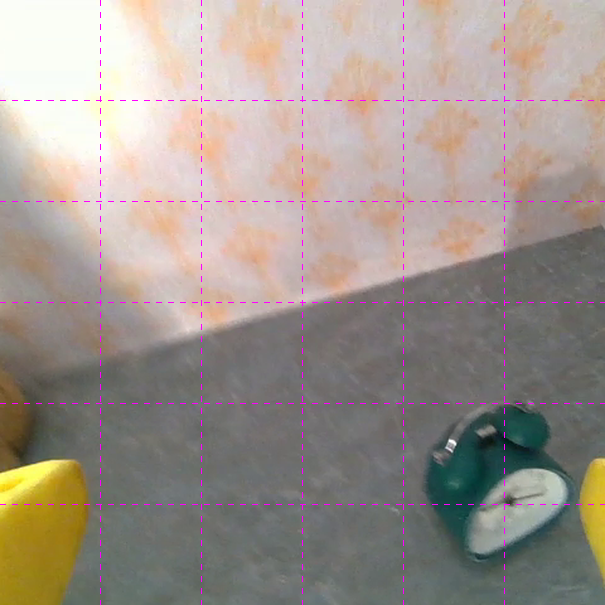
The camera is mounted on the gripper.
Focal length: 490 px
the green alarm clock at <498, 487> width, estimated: 8.0 cm
